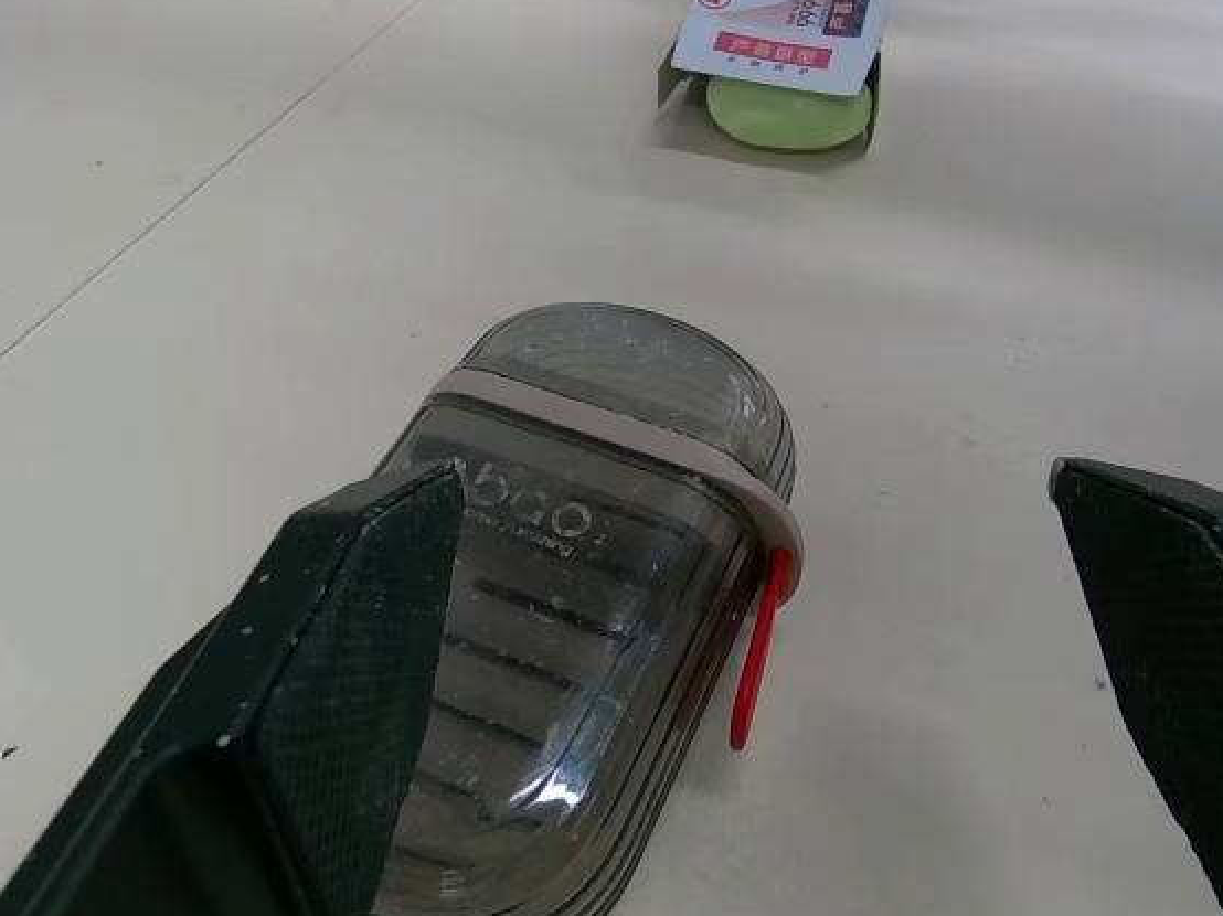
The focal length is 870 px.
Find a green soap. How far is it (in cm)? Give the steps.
Location: (771, 118)
Opposite edges: (710, 111), (869, 121)
Apparent span = √((869 - 710)² + (121 - 111)²) = 159 px
Physical span ≈ 4.9 cm
Distance = focal length × physical span / apparent span = 870 × 4.9 / 159 = 26.8 cm
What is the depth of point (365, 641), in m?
0.07
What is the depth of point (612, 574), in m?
0.13
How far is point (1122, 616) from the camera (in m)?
0.09
